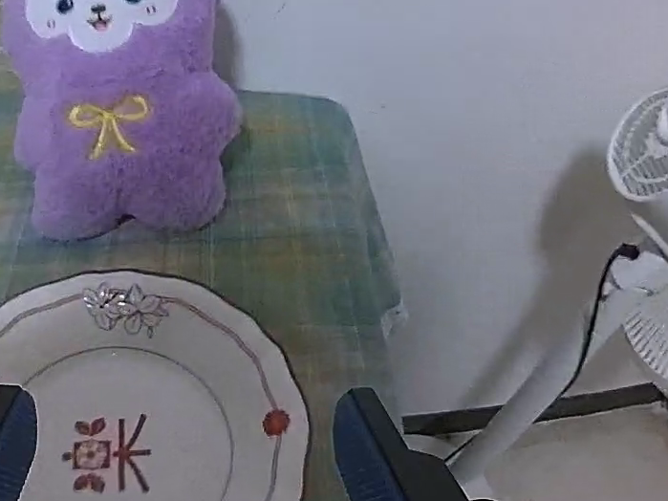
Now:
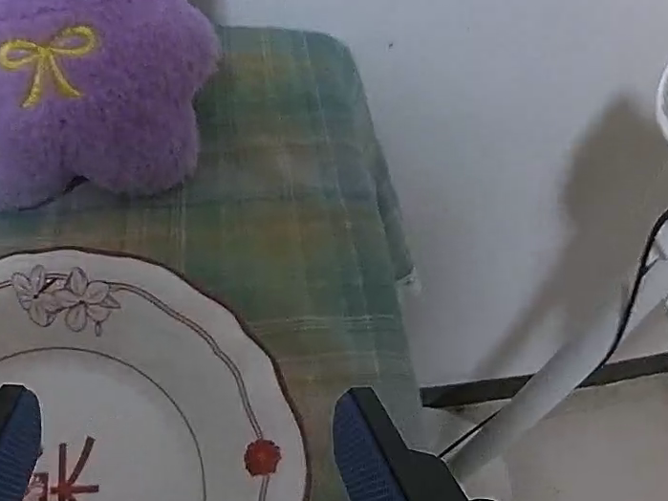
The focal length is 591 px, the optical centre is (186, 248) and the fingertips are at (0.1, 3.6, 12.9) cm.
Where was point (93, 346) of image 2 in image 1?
[144, 345]
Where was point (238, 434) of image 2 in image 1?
[258, 407]
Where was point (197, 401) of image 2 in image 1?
[226, 384]
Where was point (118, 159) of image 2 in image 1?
[163, 202]
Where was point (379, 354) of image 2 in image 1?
[365, 356]
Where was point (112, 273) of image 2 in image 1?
[162, 290]
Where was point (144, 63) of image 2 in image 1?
[186, 127]
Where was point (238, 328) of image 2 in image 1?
[258, 330]
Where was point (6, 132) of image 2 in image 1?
[75, 178]
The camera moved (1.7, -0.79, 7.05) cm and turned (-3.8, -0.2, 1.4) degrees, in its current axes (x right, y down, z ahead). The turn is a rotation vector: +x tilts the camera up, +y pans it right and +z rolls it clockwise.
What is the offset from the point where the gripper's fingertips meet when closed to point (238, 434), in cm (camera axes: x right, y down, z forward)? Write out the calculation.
In image 1: (258, 407)
Lens distortion: small
With the camera's turn undone = (258, 407) rotated by (3.8, 0.2, -1.4) degrees = (262, 364)
Shift in y = 364 - 434 = -70 px
Pixels from centre = 364 - 248 = 116 px
Depth = (focal length * move down - pixels from centre * move ahead) / shift = (591 * (-0.79) - 116 * 7.05) / (-70) = (-466.89 - 817.8) / (-70) = -1284.69 / (-70) = 18.4 cm
Right of the camera ~ 1.7 cm
Down from the camera ~ 6.0 cm
Offset = (right, down, depth) - fingertips = (1.7, 6.0, 18.4) - (0.1, 3.6, 12.9) = (1.6, 2.4, 5.5) cm
Between the fingers? no
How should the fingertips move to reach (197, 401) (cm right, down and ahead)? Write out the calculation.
In image 1: (226, 384)
Lens distortion: small
With the camera's turn undone = (226, 384) rotated by (3.8, 0.2, -1.4) degrees = (230, 342)
Shift in y = 342 - 401 = -59 px
Pixels from centre = 342 - 248 = 94 px
Depth = (focal length * move down - pixels from centre * move ahead) / shift = (591 * (-0.79) - 94 * 7.05) / (-59) = (-466.89 - 662.7) / (-59) = -1129.59 / (-59) = 19.1 cm
Right of the camera = (x - centre x) * depth / focal length = (197 - 186) * 19.1 / 591 = 0.4 cm
Down from the camera = (y - centre y) * depth / focal length = (401 - 248) * 19.1 / 591 = 4.9 cm
Offset = (right, down, depth) - fingertips = (0.4, 4.9, 19.1) - (0.1, 3.6, 12.9) = (0.3, 1.3, 6.2) cm
Between the fingers? no
